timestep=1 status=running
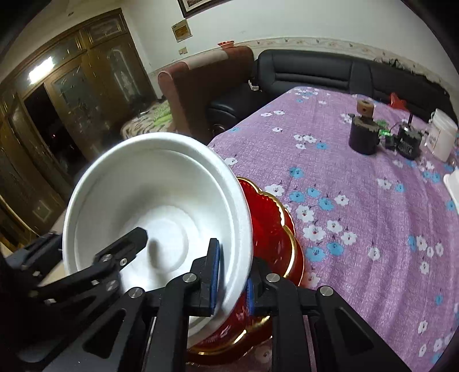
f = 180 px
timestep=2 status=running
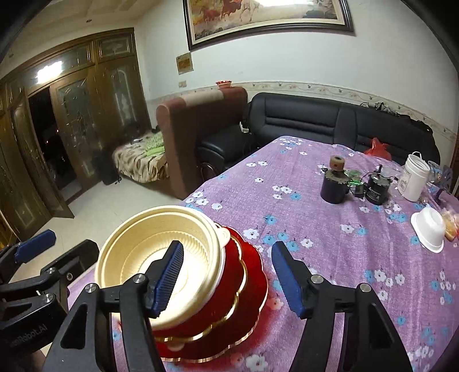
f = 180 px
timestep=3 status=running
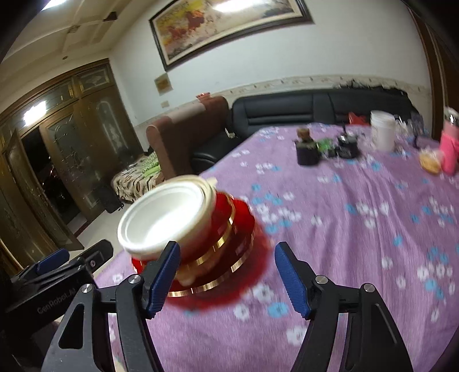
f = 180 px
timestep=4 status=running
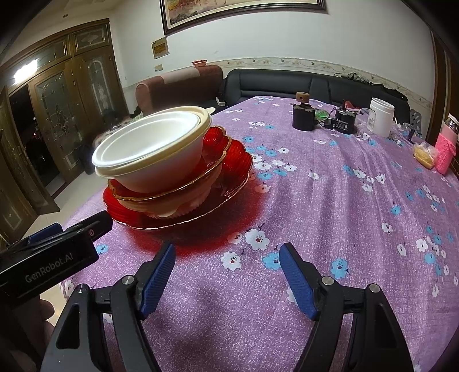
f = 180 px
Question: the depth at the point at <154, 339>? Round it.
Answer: 10 cm

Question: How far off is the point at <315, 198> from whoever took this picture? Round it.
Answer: 21 cm

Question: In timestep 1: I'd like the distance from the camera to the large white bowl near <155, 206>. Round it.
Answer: 14 cm

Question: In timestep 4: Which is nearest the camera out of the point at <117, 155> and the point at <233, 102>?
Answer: the point at <117, 155>

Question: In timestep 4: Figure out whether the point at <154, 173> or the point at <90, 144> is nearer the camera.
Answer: the point at <154, 173>

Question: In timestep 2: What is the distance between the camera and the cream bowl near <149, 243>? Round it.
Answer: 21 cm

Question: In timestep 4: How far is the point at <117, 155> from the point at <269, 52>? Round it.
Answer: 177 cm

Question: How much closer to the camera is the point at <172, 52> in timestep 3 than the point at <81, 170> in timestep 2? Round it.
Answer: 48 cm

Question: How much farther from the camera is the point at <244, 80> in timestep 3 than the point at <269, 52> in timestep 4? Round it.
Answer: 31 cm

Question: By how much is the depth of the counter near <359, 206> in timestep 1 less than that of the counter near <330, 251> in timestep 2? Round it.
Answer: 5 cm

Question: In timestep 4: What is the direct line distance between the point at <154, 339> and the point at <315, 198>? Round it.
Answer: 24 cm

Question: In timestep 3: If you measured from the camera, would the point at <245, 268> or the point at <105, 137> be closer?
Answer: the point at <245, 268>

